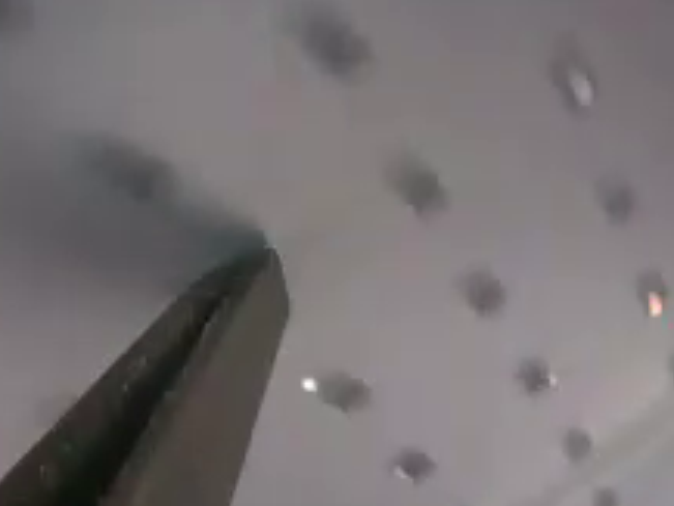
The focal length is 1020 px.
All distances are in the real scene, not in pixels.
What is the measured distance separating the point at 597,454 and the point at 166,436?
0.112 meters

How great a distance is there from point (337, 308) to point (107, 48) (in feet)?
0.151

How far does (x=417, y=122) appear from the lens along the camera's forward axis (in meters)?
0.127

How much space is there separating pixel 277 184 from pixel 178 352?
0.025m

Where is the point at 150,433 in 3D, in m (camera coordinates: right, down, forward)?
(-0.016, 0.017, 0.099)

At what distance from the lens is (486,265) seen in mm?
146

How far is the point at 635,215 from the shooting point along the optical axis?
153 mm

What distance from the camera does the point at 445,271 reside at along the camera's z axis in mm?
143

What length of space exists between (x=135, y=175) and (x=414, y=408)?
0.061 metres

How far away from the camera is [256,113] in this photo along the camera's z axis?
118 mm

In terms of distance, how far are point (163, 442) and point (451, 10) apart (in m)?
0.058

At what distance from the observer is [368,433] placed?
0.512 ft

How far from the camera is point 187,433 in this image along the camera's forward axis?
0.101 meters

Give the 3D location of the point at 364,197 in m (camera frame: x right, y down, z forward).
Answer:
(0.004, -0.007, 0.130)

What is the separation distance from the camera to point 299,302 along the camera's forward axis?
5.35 inches

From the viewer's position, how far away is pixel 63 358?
4.96 inches

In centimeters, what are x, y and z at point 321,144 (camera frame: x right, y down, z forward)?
(-0.1, -1.2, 12.4)
